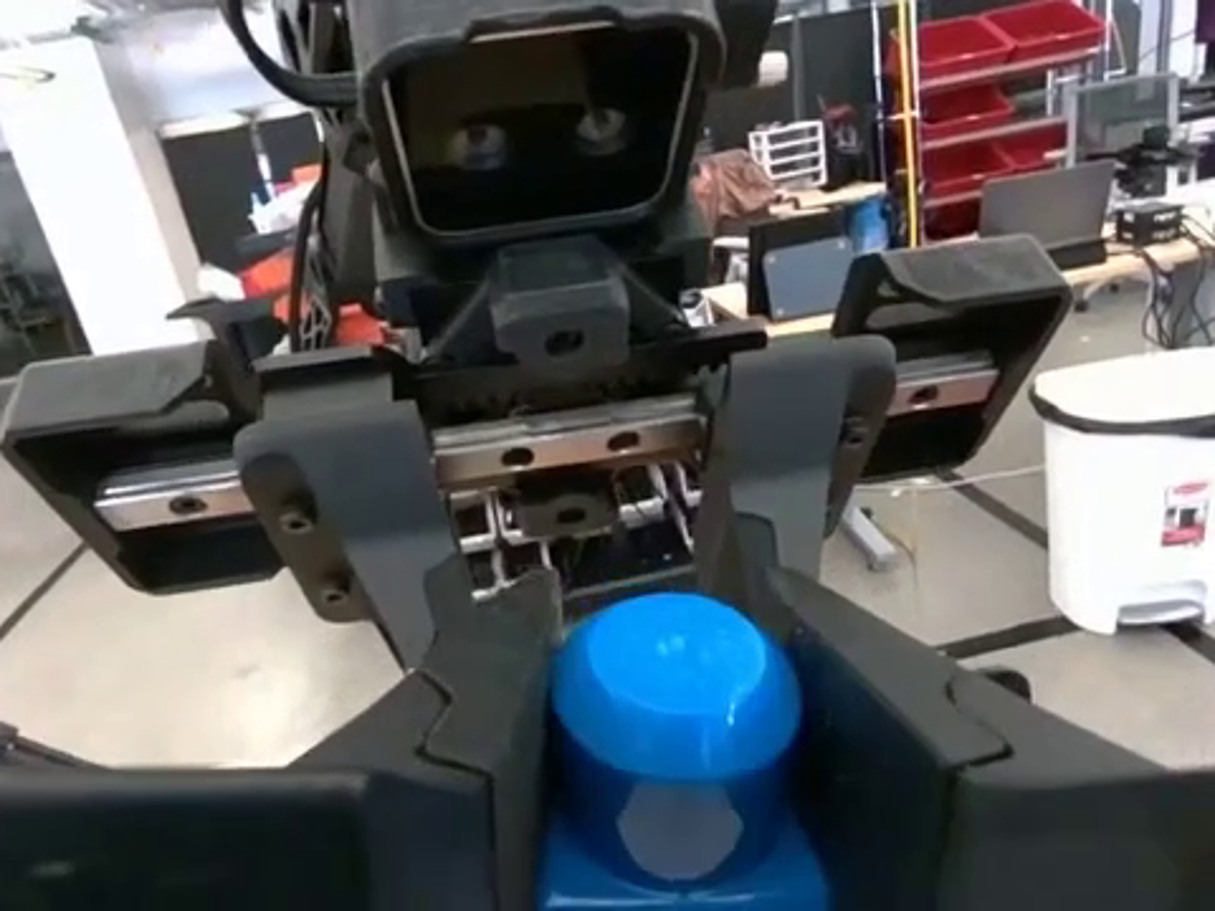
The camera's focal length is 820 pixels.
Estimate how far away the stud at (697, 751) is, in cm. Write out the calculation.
True span ≈ 2.3 cm
Edges: (560, 751), (793, 751)
Span in the image = 793 − 560 = 233 px
Depth = focal length × true span ÷ span in the image = 820 × 2.3 ÷ 233 = 8.1 cm
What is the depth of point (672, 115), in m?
0.13
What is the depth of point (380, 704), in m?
0.07
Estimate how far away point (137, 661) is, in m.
2.67
